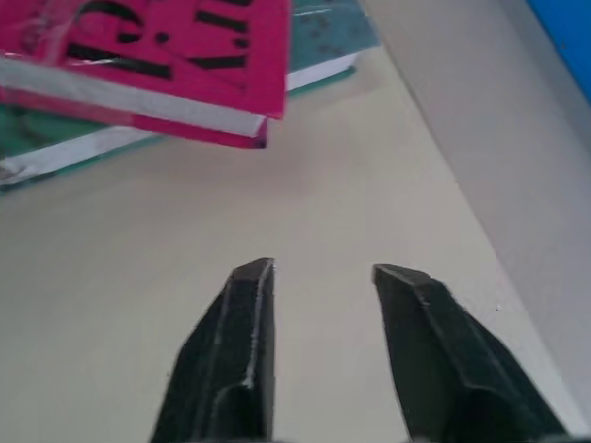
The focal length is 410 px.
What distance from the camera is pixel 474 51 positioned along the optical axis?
284mm

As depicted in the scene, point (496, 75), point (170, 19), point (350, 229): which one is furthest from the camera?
point (496, 75)

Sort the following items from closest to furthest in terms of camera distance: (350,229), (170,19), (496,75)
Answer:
(170,19), (350,229), (496,75)

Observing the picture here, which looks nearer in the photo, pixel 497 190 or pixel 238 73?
pixel 238 73

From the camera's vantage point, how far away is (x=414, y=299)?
75 millimetres

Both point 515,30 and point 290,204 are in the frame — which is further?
point 515,30

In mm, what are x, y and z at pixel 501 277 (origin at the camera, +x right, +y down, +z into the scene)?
(120, 33, 233)

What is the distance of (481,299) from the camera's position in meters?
0.224

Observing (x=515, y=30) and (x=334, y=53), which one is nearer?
(x=334, y=53)

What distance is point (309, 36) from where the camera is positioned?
21.0 centimetres

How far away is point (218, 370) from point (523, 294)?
229 millimetres

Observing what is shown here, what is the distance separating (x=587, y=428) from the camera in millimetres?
225

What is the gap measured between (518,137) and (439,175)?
0.079m

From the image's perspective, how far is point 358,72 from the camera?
0.798 ft

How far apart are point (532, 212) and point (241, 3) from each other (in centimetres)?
21.2

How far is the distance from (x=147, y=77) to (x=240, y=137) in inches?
1.73

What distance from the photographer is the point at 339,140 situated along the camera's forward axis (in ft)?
0.736

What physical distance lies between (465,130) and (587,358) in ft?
0.515

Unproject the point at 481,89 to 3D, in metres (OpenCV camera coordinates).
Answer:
(0.127, -0.090, 0.275)

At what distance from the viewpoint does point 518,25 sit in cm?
30.7

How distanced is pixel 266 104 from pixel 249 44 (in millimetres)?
30

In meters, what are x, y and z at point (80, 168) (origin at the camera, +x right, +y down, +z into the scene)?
(-0.098, -0.024, 0.183)

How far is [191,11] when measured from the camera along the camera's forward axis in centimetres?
17.0
